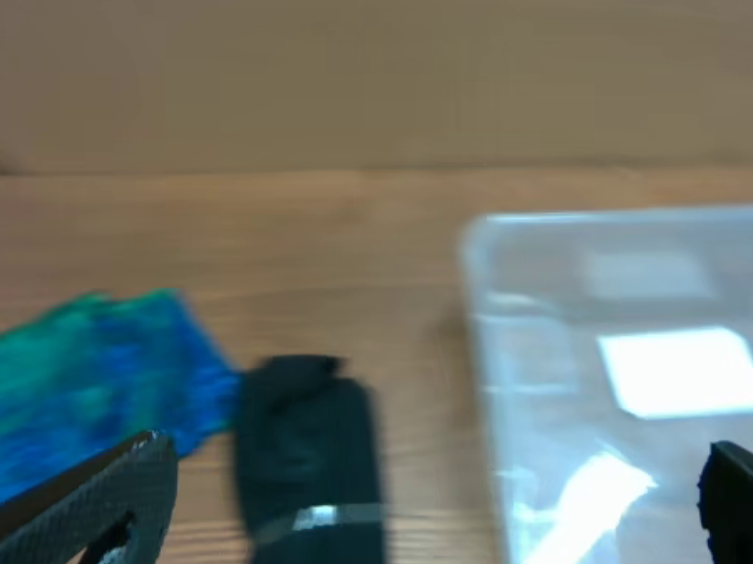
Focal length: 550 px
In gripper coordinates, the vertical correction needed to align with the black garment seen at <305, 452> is 22 centimeters down.
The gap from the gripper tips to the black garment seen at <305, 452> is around 33 centimeters.
